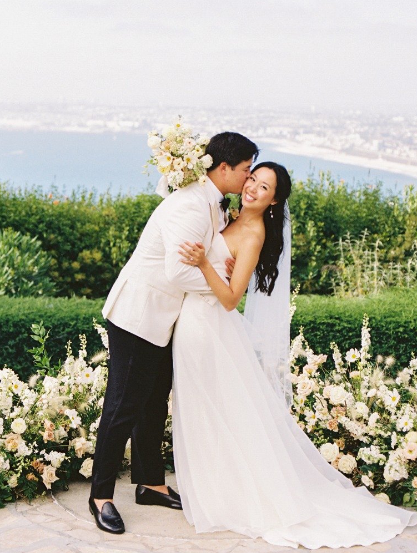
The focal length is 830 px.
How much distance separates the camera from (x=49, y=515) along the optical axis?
417 centimetres

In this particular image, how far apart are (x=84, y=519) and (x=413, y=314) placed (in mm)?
2699

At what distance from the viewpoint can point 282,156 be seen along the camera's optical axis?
55.3ft

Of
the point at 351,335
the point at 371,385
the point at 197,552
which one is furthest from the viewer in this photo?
the point at 351,335

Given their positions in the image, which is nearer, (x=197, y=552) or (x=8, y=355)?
(x=197, y=552)

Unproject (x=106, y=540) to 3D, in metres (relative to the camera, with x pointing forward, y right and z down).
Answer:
(3.88, -0.46, 1.20)

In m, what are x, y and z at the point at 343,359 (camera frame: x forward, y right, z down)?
(5.58, 0.90, 0.55)

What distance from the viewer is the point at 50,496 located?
4406mm

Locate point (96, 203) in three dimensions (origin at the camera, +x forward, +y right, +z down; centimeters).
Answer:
(906, -122, -80)

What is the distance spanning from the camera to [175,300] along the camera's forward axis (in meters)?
3.97

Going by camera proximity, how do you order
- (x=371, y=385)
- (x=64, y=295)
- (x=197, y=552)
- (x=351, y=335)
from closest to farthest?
(x=197, y=552)
(x=371, y=385)
(x=351, y=335)
(x=64, y=295)

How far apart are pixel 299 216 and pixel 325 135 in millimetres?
12076

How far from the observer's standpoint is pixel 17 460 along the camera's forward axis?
437 cm

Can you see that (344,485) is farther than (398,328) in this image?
No

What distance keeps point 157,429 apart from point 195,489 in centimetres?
36

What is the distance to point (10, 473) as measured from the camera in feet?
14.3

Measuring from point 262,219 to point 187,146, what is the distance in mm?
558

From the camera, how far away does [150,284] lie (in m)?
3.90

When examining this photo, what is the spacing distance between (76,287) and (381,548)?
515cm

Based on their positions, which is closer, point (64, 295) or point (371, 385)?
point (371, 385)

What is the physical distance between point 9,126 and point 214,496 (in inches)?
908

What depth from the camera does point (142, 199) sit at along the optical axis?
8.78 metres

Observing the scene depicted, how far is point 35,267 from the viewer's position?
7.37m
